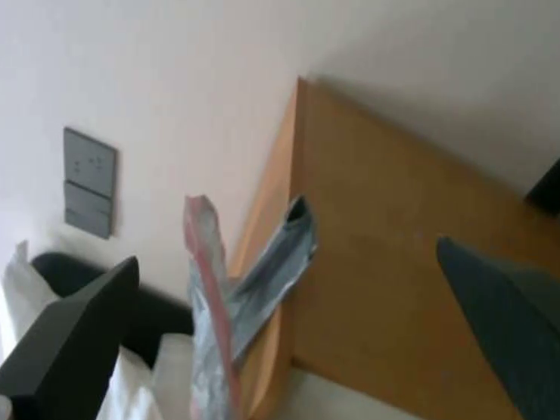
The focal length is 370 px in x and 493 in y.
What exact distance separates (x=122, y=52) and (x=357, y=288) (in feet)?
1.329

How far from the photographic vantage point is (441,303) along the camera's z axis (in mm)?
372

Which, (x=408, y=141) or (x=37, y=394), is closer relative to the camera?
(x=37, y=394)

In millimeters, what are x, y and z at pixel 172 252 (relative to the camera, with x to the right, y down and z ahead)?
(-212, 63, 716)

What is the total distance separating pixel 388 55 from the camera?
48.9 cm

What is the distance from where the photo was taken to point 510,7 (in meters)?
0.451

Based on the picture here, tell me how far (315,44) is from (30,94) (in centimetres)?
44.5

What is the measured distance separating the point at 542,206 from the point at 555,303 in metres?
0.606

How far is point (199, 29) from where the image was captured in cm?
48.4

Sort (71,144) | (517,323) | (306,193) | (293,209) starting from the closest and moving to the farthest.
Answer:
(517,323)
(293,209)
(306,193)
(71,144)

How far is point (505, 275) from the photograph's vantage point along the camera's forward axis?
3.78 inches

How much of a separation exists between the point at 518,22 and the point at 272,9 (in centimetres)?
29.7

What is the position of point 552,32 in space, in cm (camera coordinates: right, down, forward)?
(33.0, -16.1, 46.4)

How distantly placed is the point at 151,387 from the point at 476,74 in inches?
26.24

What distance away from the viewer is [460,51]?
1.579 ft

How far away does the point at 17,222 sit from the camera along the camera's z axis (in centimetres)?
72.0

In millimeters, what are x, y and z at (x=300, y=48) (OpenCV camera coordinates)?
(26, -160, 490)

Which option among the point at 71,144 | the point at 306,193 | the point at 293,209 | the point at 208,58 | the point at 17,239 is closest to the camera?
the point at 293,209

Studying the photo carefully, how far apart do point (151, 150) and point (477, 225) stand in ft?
1.589

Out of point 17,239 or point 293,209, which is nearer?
point 293,209

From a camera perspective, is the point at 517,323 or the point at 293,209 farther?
the point at 293,209

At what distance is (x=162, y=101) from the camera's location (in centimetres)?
54.3

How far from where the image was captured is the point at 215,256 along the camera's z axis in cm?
31.7
